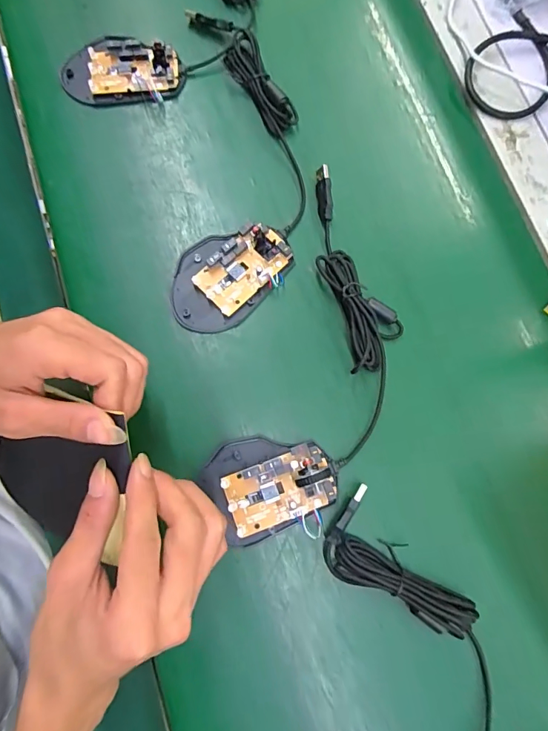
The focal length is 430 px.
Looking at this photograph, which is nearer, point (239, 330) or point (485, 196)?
point (239, 330)

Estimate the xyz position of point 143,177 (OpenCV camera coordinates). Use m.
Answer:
(-0.116, -0.166, 0.371)

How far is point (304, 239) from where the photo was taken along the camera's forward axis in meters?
0.369

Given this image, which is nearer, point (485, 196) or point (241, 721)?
point (241, 721)

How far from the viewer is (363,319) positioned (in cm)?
34.2

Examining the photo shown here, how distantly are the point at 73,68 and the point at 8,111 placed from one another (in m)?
0.073

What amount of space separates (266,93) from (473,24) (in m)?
0.230

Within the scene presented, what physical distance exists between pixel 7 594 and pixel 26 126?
419mm

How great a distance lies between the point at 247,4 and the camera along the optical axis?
413mm

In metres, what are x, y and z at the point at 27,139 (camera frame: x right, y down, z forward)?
(-0.226, -0.207, 0.379)

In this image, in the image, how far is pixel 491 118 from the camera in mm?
406

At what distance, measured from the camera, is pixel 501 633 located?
34.3cm

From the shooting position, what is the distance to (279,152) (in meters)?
0.385

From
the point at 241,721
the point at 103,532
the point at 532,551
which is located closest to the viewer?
the point at 103,532

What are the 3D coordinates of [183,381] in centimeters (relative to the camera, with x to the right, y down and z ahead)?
(-7.3, 1.2, 34.0)

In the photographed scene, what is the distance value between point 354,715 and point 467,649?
0.091 m

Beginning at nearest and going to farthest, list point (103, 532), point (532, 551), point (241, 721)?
1. point (103, 532)
2. point (241, 721)
3. point (532, 551)

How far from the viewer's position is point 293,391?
0.344 m

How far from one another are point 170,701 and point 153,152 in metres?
0.428

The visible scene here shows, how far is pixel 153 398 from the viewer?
1.096 ft

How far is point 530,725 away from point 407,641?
4.10 inches

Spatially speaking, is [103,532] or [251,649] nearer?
[103,532]

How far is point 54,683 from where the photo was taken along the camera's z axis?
0.726 ft
